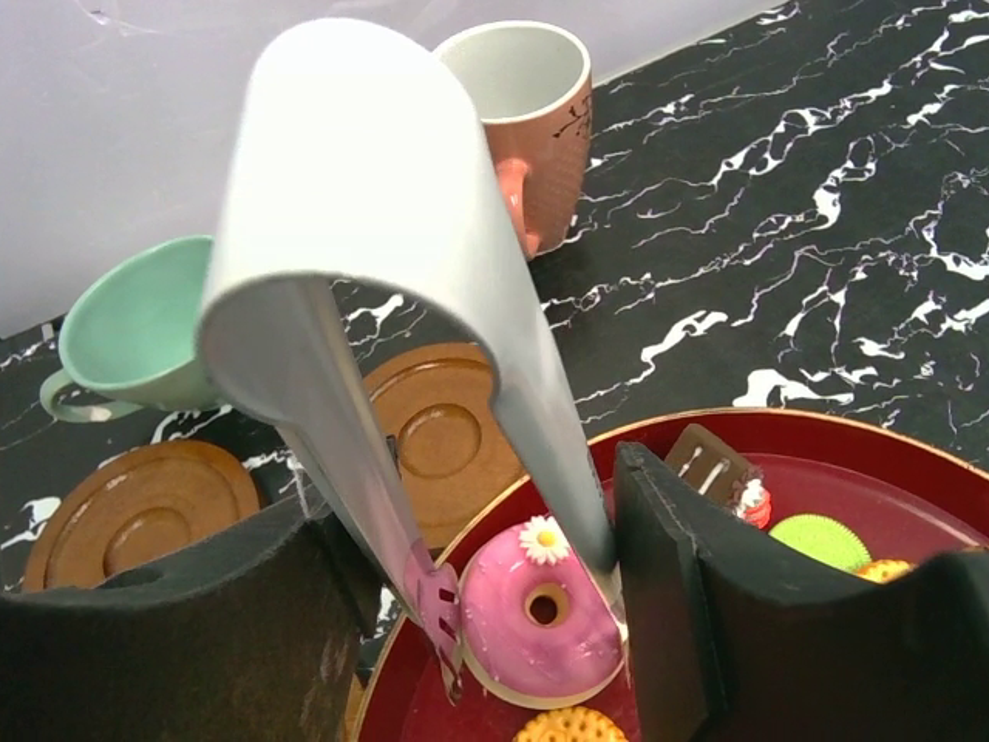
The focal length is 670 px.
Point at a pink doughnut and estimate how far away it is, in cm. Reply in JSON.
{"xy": [543, 640], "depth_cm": 24.4}
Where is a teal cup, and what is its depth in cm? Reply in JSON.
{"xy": [133, 317], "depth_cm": 34.0}
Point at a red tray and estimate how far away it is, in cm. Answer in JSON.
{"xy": [847, 470], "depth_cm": 29.3}
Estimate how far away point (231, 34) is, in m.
0.379
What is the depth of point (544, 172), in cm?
32.5
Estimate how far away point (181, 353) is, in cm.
35.5
